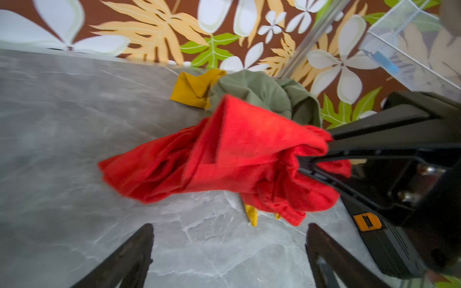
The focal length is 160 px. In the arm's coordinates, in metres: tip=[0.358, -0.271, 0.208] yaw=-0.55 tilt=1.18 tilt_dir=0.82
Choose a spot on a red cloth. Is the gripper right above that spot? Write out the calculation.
Red cloth: at (160, 171)
Going straight down, the gripper lands at: (169, 262)
Error right in the image ≈ -0.043 m
Error up in the image ≈ 0.065 m
Image right, in the arm's axes = (cos(yaw), sin(yaw)) = (cos(-0.55), sin(-0.55)) = (0.853, -0.523)
Image up, in the arm's axes = (-sin(yaw), cos(yaw)) = (0.523, 0.853)
Move = error right × image right + error up × image up = -0.043 × (0.853, -0.523) + 0.065 × (0.523, 0.853) = (-0.003, 0.078) m
New position = tip + move = (0.358, -0.271) + (-0.003, 0.078) = (0.355, -0.193) m
Distance to move = √((-0.003)² + 0.078²) = 0.078 m
Lined up (within 0.02 m)? 0.078 ≥ 0.02, so no
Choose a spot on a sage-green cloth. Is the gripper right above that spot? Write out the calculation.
Sage-green cloth: at (282, 96)
Going straight down, the gripper lands at: (169, 262)
Error right in the image ≈ 0.115 m
Error up in the image ≈ 0.211 m
Image right, in the arm's axes = (cos(yaw), sin(yaw)) = (cos(-0.55), sin(-0.55)) = (0.853, -0.523)
Image up, in the arm's axes = (-sin(yaw), cos(yaw)) = (0.523, 0.853)
Move = error right × image right + error up × image up = 0.115 × (0.853, -0.523) + 0.211 × (0.523, 0.853) = (0.208, 0.120) m
New position = tip + move = (0.358, -0.271) + (0.208, 0.120) = (0.566, -0.151) m
Distance to move = √(0.208² + 0.120²) = 0.240 m
Lined up (within 0.02 m)? 0.240 ≥ 0.02, so no
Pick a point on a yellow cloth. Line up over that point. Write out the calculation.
Yellow cloth: at (191, 89)
Going straight down, the gripper lands at: (169, 262)
Error right in the image ≈ -0.022 m (measured parallel to the ground, though from here the point appears right of the landing spot)
Error up in the image ≈ 0.352 m
Image right, in the arm's axes = (cos(yaw), sin(yaw)) = (cos(-0.55), sin(-0.55)) = (0.853, -0.523)
Image up, in the arm's axes = (-sin(yaw), cos(yaw)) = (0.523, 0.853)
Move = error right × image right + error up × image up = -0.022 × (0.853, -0.523) + 0.352 × (0.523, 0.853) = (0.165, 0.312) m
New position = tip + move = (0.358, -0.271) + (0.165, 0.312) = (0.523, 0.041) m
Distance to move = √(0.165² + 0.312²) = 0.353 m
Lined up to begin with (within 0.02 m)? 0.353 ≥ 0.02, so no
